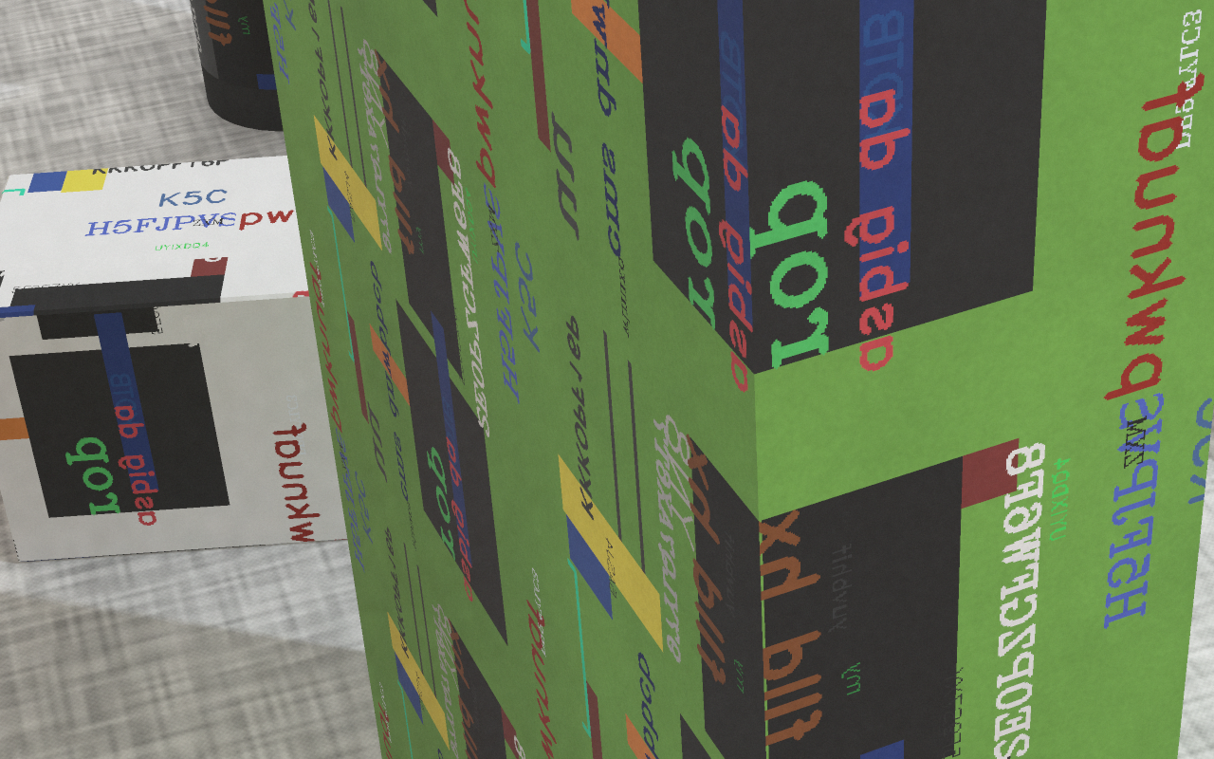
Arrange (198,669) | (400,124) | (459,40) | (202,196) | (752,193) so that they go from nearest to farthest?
(752,193)
(459,40)
(400,124)
(198,669)
(202,196)

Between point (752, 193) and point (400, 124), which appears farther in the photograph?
point (400, 124)

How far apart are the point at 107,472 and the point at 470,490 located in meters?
0.226

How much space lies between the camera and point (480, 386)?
0.340 metres

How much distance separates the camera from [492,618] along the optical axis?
37.3cm

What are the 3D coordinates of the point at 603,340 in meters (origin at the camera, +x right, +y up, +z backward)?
(0.000, 0.005, -0.279)

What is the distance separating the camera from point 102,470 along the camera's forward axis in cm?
56.6

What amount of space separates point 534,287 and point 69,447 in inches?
11.35

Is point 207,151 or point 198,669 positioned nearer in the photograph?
point 198,669

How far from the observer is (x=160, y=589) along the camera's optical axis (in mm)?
569

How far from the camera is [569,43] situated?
26.1 centimetres

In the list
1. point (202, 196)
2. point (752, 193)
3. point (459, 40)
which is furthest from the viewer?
point (202, 196)

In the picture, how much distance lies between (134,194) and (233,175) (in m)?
0.025

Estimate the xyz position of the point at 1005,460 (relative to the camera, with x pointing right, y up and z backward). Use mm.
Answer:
(43, -9, -256)

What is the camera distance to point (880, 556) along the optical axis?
10.09 inches

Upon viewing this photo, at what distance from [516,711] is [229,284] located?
19.9 cm

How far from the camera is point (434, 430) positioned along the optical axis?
1.230 ft

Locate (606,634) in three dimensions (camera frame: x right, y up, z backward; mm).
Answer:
(0, -34, -313)

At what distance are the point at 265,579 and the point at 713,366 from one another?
34.1 cm

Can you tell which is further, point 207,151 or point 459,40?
point 207,151

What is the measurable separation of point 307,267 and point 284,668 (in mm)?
139

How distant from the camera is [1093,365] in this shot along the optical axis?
0.254 m

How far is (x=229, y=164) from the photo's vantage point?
0.592 meters
